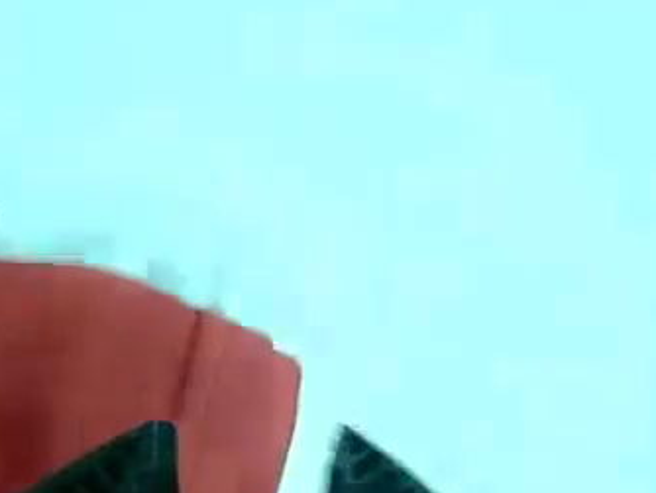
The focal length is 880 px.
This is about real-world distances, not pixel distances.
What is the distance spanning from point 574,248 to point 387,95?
7.5 cm

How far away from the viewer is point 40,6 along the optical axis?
230 mm

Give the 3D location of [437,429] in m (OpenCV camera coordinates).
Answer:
(0.031, 0.052, 0.252)

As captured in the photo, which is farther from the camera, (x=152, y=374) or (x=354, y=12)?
(x=354, y=12)

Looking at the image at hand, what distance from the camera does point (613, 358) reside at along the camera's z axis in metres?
0.280

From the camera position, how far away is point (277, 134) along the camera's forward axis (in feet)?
0.818

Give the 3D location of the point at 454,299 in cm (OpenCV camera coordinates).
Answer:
(3.7, 1.6, 26.2)

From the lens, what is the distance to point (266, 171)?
0.806 ft

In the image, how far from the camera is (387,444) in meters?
0.245

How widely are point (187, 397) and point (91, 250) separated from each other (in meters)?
0.044

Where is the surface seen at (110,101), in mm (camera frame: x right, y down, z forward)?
(-57, -38, 233)

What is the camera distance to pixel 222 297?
0.230 metres

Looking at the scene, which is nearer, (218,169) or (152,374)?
(152,374)

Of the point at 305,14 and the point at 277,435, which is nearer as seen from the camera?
the point at 277,435

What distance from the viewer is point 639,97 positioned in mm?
303

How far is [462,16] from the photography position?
28.2cm

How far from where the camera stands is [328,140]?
255 millimetres

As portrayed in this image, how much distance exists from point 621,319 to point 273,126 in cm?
12.4

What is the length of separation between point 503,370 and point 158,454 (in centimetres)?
16.1

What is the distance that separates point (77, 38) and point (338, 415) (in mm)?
122

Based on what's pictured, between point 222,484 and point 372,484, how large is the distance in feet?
0.213
